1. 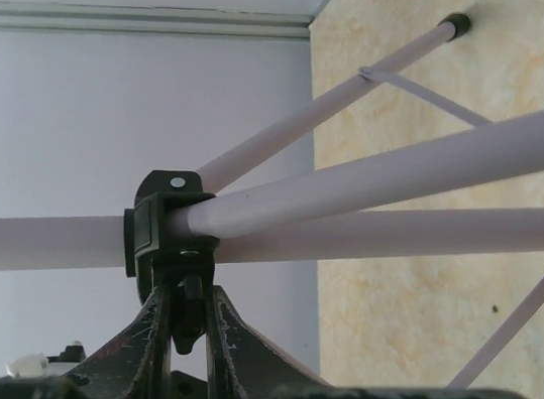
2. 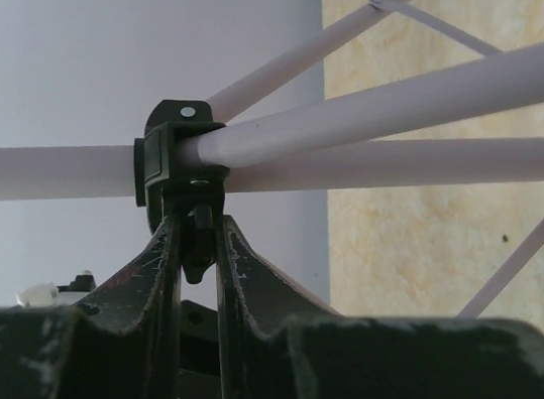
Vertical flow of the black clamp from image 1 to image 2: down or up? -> Up
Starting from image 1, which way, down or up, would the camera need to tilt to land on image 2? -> Down
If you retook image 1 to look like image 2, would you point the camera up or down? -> Down
